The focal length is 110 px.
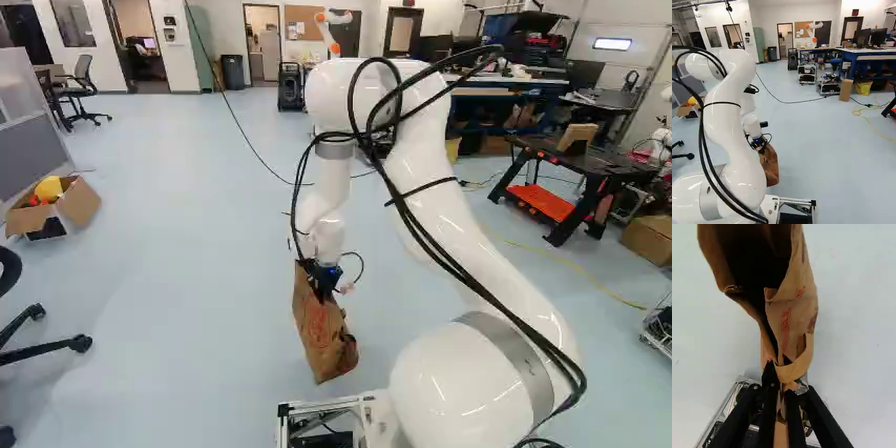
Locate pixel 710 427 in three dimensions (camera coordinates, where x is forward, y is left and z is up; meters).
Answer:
(0.342, 0.245, -0.306)

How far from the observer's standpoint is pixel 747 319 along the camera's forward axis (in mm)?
593

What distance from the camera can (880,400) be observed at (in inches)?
28.74

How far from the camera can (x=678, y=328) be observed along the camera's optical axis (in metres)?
0.596

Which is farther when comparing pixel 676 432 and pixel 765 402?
pixel 676 432

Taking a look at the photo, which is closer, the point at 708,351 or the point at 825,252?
the point at 825,252

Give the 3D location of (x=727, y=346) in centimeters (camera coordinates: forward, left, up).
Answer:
(62.8, 32.8, -6.2)

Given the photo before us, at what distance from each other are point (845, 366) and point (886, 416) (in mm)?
541

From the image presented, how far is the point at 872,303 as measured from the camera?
589 millimetres

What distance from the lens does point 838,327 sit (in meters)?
0.615

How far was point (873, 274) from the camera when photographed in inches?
22.00

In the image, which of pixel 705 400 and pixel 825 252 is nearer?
pixel 825 252

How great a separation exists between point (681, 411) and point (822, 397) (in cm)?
101.1

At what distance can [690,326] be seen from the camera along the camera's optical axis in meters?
0.596

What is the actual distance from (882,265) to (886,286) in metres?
0.100

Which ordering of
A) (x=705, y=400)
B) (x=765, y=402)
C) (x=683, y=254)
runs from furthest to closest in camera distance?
(x=705, y=400) > (x=683, y=254) > (x=765, y=402)

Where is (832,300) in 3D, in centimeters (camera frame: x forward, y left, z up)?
(58.3, -24.8, 18.1)

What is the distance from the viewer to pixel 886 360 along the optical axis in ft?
2.178

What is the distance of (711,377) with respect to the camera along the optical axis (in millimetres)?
674

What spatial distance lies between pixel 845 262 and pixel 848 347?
0.430 m

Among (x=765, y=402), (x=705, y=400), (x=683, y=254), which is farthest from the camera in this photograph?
(x=705, y=400)

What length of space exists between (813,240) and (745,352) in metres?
0.650

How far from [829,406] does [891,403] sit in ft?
1.422
